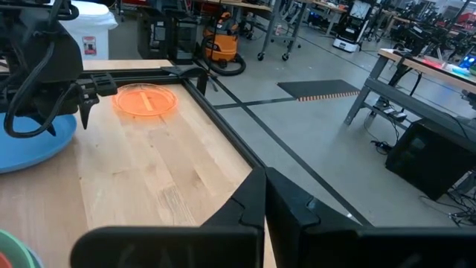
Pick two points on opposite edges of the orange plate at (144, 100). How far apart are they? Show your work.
Physical size: about 14.7 cm
Opposite edges: (112, 99), (176, 99)
Apparent size = 176 - 112 = 64 px
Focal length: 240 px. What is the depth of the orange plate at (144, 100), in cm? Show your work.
Depth = focal length * physical size / apparent size = 240 * 14.7 / 64 = 55.1 cm
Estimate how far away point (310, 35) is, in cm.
522.5
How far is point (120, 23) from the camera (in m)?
3.22
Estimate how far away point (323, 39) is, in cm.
525.5
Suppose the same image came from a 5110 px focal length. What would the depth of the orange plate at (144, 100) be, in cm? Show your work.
Depth = focal length * physical size / apparent size = 5110 * 14.7 / 64 = 1173.7 cm
